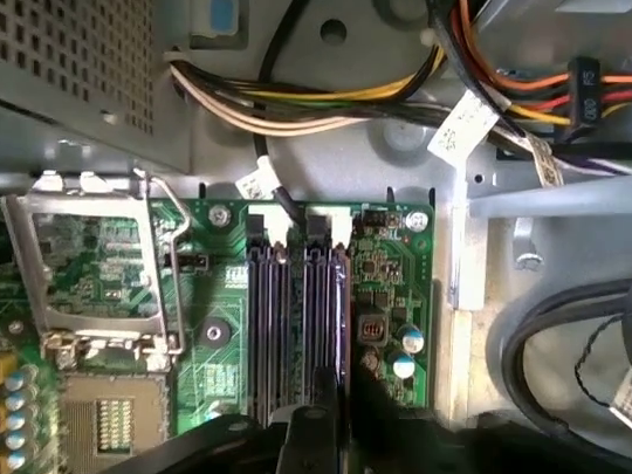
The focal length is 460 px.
Query: need distance the surface at x=180, y=362 to the processor socket near x=94, y=309
Result: 3.7cm
Query: Find the depth of the processor socket near x=94, y=309.
Result: 16.8cm
Query: Give the depth of the surface at x=180, y=362 relative to the camera.
Result: 17.1cm
Query: Kindly provide the distance between the surface at x=311, y=328 and the surface at x=507, y=160.
Result: 9.5cm
Query: Identify whichever of the surface at x=328, y=89 and the surface at x=311, y=328 lies farther from the camera.
Result: The surface at x=328, y=89
